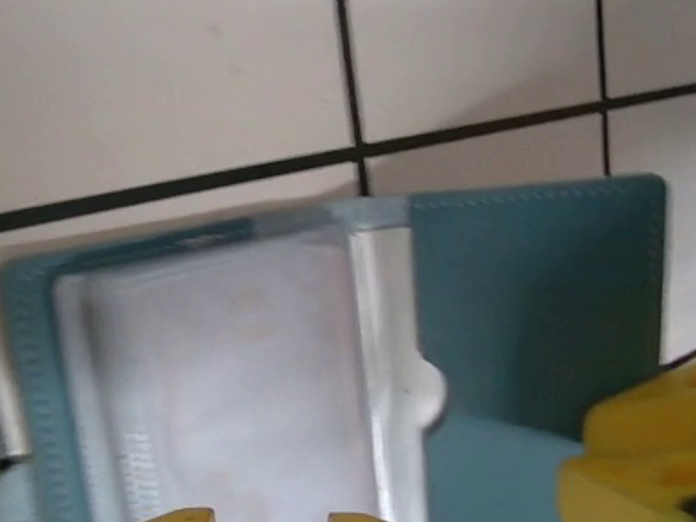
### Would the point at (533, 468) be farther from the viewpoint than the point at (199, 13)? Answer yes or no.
Yes.

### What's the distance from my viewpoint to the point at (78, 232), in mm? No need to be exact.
140

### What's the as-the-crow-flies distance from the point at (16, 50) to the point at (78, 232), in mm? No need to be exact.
37

